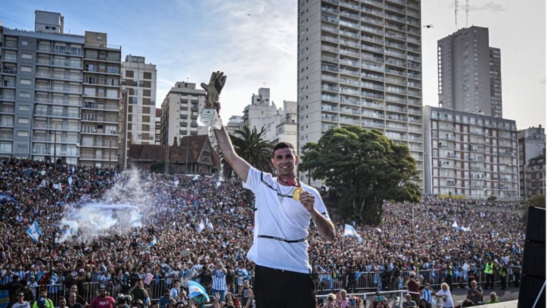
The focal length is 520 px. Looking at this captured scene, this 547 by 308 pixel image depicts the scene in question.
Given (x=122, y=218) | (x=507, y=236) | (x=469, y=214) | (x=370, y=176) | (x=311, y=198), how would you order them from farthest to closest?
(x=469, y=214) → (x=370, y=176) → (x=507, y=236) → (x=122, y=218) → (x=311, y=198)

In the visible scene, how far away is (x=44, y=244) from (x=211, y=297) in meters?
9.59

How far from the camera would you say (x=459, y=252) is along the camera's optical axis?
29.2 meters

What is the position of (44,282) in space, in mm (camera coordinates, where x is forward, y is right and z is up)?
(16844, -7399, -4143)

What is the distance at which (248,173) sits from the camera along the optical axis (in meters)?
4.11

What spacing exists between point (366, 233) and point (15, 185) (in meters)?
23.7

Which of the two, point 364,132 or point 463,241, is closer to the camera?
point 463,241

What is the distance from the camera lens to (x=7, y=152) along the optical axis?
74.8 metres

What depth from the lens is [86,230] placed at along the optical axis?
27.1 meters

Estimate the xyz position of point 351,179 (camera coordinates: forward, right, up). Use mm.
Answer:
(54750, 8204, -2660)

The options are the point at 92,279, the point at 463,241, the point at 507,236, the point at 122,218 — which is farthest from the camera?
the point at 507,236

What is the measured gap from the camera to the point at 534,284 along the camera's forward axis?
4883 mm

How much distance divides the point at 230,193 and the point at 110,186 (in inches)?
415

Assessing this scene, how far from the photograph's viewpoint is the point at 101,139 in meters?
79.8

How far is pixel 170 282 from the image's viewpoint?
1806 cm

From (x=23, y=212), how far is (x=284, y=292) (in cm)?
2861

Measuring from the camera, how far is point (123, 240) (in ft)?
83.3

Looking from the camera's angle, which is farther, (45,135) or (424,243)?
(45,135)

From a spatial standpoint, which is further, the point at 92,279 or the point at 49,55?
the point at 49,55

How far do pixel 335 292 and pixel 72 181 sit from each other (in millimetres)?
22582

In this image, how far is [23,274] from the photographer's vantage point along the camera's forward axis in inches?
672

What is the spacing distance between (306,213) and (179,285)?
12431 millimetres

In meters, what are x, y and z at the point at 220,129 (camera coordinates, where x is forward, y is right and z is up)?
(4.37, -0.44, 0.20)
